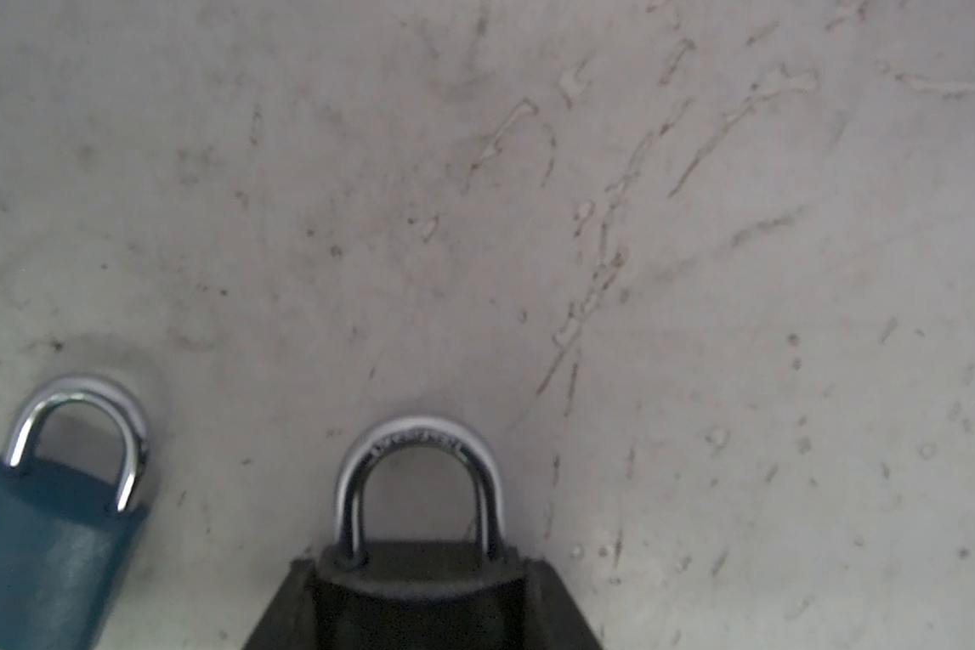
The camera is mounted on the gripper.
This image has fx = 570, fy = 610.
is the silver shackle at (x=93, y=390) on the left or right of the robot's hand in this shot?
left
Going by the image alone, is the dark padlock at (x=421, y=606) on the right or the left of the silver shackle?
right
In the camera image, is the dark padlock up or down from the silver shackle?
down
